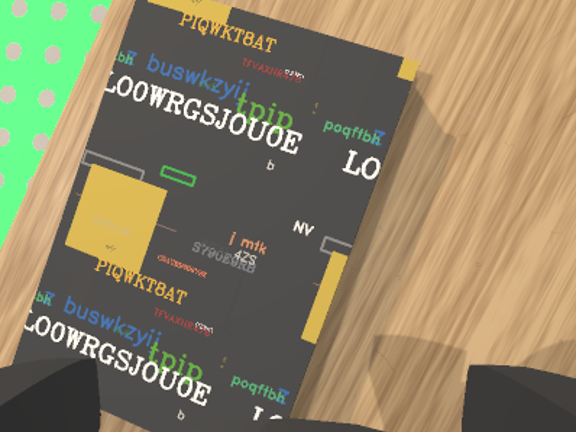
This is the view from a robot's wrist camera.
- Report the book's offset above or below the gripper's aim line in the tool frame.
- 0.7 cm up
- Report pixel 240,183's offset above or below the gripper's aim line in the tool frame.
- 1.9 cm up
- Report pixel 141,10's offset above or below the gripper's aim line in the tool frame.
- 8.8 cm up
- How much more forward travel do the fingers need to be level with the book?
- 13.0 cm
- Where does the book sit laterally compared with the fingertips?
- 2.7 cm left
- How far the fingers are from pixel 212,277?
- 12.7 cm
- Determine the axial distance between the fingertips and pixel 240,183.
- 13.1 cm
- If the hand keeps moving straight where it points, how far until the fingertips are level with pixel 141,10?
- 15.8 cm
